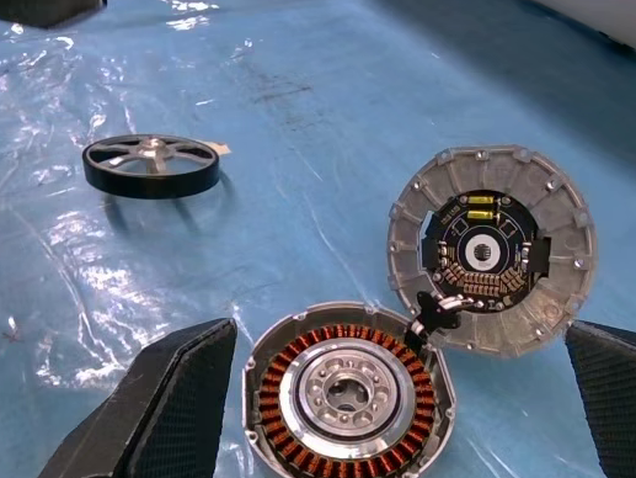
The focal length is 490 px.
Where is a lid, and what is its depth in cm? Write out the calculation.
Pixel: (491, 228)
Opposite edges: (388, 251), (596, 251)
Span in pixels = 596 - 388 = 208 px
Physical span ≈ 9.0 cm
Distance = focal length · physical span / span in pixels = 490 · 9.0 / 208 = 21.2 cm
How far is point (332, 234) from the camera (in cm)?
31.0
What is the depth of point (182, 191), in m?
0.298
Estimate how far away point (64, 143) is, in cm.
35.6
